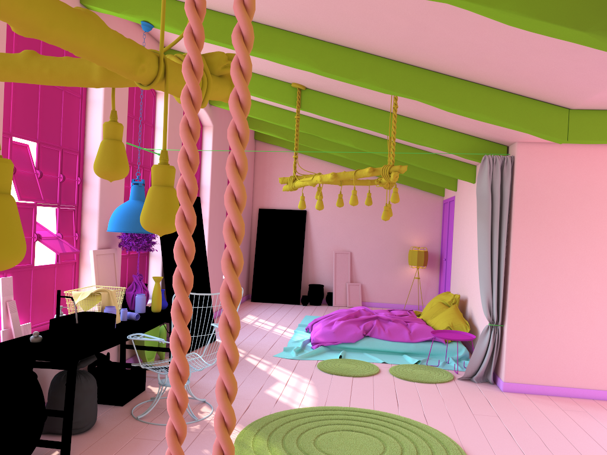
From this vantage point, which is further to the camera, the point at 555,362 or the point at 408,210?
the point at 408,210

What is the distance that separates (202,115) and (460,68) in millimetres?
5636

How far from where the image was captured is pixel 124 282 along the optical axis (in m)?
6.70

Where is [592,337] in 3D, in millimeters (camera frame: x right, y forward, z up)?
(3323, 6044, -1195)

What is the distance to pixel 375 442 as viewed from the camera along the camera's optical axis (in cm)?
440

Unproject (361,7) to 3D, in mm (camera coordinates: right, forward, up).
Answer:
(412, 3750, 1610)

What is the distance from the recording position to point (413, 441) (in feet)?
14.7

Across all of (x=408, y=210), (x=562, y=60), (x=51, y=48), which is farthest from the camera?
(x=408, y=210)

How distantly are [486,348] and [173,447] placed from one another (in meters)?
6.56

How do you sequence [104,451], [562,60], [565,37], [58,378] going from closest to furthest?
[565,37] < [562,60] < [104,451] < [58,378]

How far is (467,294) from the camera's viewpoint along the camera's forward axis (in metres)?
8.62

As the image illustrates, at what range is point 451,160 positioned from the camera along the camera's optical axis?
8.50 metres

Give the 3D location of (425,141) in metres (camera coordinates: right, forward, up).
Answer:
(1.53, 6.58, 1.16)

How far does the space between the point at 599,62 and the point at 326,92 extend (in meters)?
3.69

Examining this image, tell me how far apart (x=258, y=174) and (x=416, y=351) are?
6.49 meters

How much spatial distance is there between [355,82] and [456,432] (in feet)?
10.9

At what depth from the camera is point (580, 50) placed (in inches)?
132

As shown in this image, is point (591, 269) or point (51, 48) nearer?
point (51, 48)

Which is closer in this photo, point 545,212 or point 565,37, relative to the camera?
point 565,37

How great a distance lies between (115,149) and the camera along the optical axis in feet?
5.07

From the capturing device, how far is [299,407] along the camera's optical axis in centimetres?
529

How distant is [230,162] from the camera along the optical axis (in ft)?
1.08

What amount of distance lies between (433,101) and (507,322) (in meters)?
2.98
